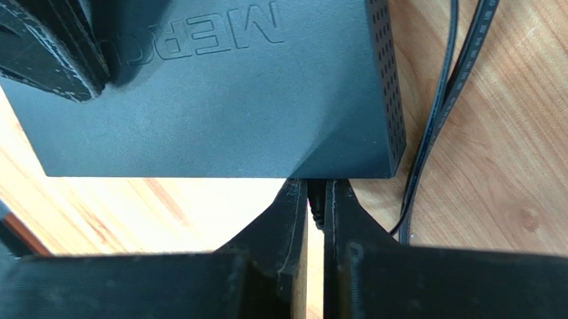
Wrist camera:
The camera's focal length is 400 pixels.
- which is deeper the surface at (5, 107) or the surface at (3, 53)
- the surface at (5, 107)
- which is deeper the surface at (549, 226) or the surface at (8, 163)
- the surface at (8, 163)
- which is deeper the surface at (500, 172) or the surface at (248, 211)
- the surface at (248, 211)
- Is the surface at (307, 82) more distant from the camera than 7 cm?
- yep
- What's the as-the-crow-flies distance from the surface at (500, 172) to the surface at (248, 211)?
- 10.5 cm
